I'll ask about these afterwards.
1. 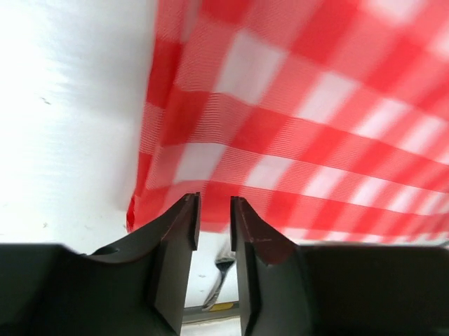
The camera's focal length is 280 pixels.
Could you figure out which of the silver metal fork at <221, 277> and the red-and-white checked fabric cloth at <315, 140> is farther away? The silver metal fork.
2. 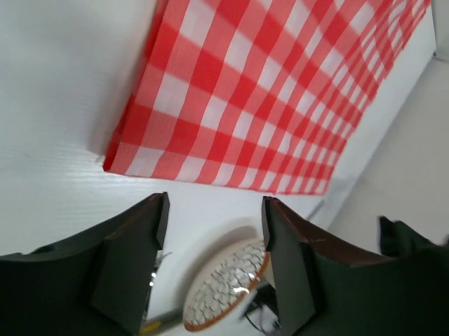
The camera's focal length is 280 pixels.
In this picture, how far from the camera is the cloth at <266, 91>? 32.8 centimetres.
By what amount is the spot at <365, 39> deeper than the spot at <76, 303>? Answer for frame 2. 35.1 centimetres.
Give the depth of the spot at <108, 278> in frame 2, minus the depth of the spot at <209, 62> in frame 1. -5.2 centimetres.
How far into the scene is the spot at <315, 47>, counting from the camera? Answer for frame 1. 14.7 centimetres.
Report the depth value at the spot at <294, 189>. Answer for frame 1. 22.8 centimetres.
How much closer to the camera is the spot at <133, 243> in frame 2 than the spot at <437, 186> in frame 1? 19.8 centimetres.
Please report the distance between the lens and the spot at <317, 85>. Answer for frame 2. 39.7 centimetres.
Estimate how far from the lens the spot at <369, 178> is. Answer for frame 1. 25.0 centimetres.
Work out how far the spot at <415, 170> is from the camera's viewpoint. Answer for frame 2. 81.4 centimetres.
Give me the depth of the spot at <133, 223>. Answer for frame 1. 19.2 centimetres.
